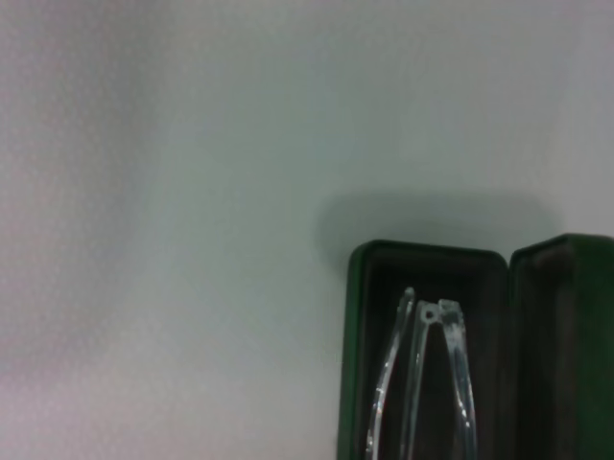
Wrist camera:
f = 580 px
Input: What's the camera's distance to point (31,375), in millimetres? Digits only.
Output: 210
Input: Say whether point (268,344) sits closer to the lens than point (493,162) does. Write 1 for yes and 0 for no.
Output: 1
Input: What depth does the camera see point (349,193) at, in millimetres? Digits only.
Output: 256
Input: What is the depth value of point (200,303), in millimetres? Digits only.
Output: 229
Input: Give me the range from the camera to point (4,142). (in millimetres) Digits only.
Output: 220
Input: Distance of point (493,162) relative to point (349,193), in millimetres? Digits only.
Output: 76
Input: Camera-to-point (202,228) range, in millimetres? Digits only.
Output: 235
